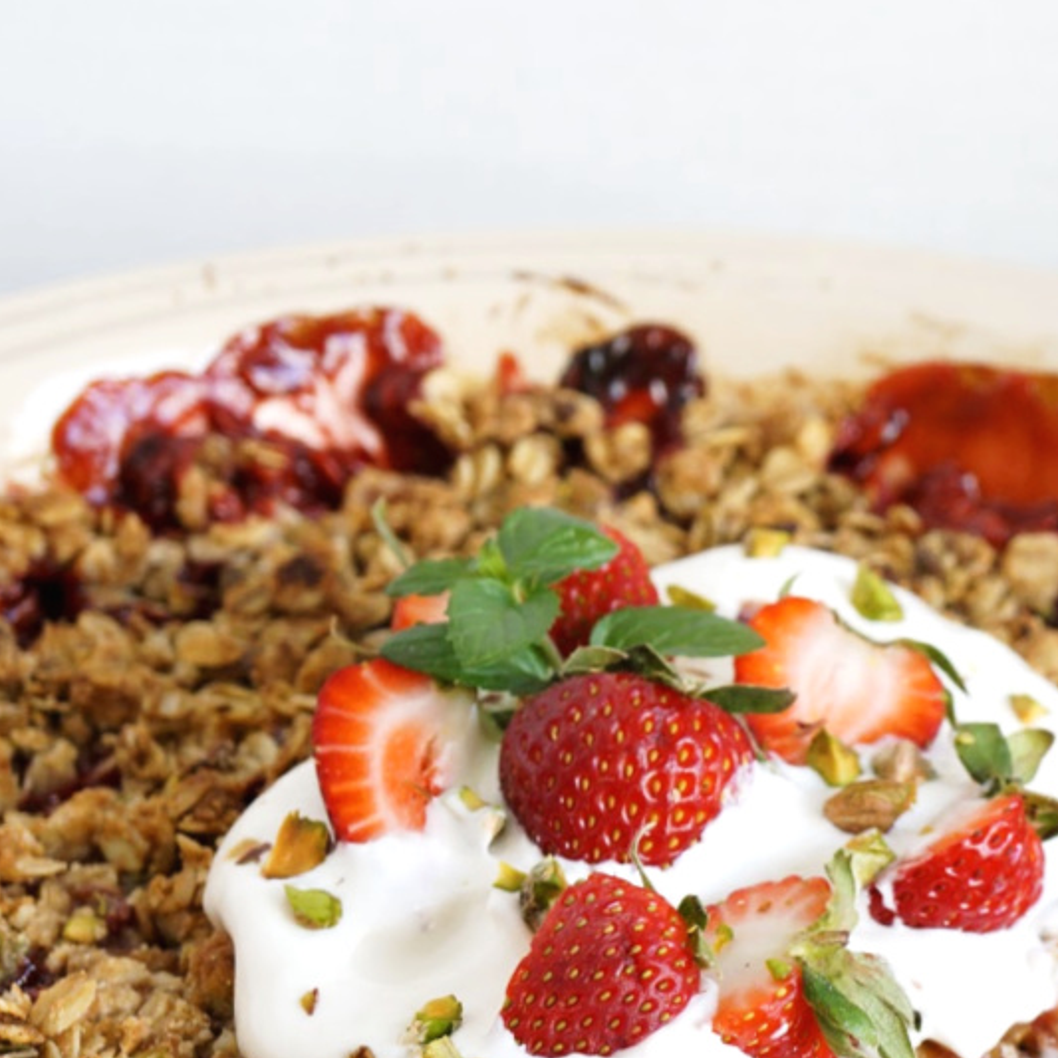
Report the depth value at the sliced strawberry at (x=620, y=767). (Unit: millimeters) 400 mm
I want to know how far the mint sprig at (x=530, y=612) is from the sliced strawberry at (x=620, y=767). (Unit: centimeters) 3.1 cm
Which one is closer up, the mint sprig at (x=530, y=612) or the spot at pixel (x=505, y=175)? The mint sprig at (x=530, y=612)
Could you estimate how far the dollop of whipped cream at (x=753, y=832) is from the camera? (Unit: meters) 0.414 m
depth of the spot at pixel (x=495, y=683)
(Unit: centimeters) 41.7 cm
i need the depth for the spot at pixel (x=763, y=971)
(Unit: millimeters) 395 mm
